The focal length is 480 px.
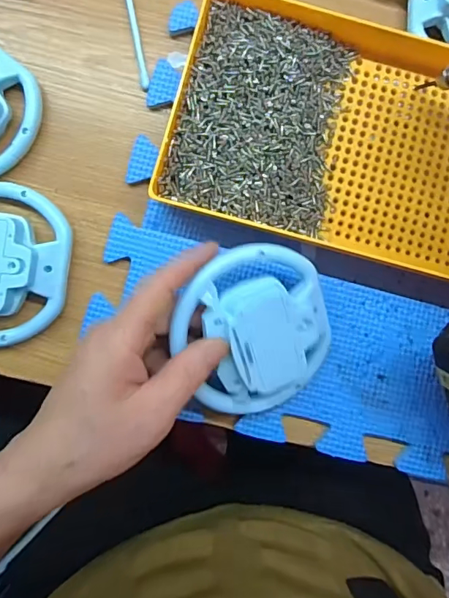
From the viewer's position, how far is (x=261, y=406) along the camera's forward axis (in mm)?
312

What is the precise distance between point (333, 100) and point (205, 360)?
7.49 inches

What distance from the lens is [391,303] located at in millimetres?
327

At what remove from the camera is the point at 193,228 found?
32.0 cm

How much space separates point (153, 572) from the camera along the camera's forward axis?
39.8cm

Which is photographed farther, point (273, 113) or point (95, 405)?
point (273, 113)

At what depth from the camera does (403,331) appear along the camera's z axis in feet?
1.074

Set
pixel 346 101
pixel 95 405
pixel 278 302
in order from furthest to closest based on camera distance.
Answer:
pixel 346 101
pixel 278 302
pixel 95 405

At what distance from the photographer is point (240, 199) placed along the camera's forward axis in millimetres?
292

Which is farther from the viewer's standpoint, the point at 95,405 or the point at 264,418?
the point at 264,418

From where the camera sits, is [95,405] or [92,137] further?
[92,137]

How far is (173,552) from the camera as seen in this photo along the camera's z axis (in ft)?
1.345

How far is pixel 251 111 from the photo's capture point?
11.43 inches

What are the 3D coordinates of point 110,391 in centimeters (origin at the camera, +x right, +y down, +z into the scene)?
(-5.6, 4.4, 24.7)

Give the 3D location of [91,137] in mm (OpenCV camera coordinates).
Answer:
(-93, -114, 323)

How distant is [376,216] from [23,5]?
0.290m

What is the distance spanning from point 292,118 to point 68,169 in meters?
0.158

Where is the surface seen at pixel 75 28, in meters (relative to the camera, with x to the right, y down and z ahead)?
(-0.107, -0.194, 0.319)

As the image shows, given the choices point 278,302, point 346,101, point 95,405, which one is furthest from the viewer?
point 346,101

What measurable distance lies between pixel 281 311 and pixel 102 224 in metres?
0.139

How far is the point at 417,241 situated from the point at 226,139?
0.146 metres

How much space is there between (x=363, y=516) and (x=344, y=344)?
239 millimetres

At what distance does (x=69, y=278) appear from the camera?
325mm
